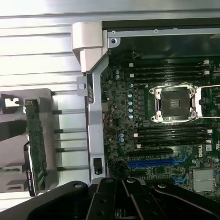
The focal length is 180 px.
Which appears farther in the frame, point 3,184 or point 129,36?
point 3,184

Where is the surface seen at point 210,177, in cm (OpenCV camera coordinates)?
(20.7, 13.7, 36.6)

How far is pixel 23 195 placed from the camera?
14.76 inches

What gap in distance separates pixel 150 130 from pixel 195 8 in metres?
0.271

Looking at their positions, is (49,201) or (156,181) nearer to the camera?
(49,201)

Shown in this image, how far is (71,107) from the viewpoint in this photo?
376 millimetres

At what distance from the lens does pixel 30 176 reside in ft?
0.968

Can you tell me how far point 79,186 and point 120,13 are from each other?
1.207 feet

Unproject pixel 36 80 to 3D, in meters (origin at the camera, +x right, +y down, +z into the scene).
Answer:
(-0.152, -0.060, 0.372)

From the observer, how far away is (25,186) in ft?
1.147

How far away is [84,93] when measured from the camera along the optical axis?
22.4 cm

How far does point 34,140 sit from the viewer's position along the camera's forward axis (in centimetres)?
30.5

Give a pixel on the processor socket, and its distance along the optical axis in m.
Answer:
(174, 104), 0.364 m

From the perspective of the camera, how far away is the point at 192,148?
369mm

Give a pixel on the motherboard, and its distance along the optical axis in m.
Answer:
(168,137), 0.364 m

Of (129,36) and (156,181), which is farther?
(156,181)

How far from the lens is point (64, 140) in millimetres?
377

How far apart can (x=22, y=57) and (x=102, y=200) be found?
1.209ft

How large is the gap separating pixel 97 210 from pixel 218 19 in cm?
24.4
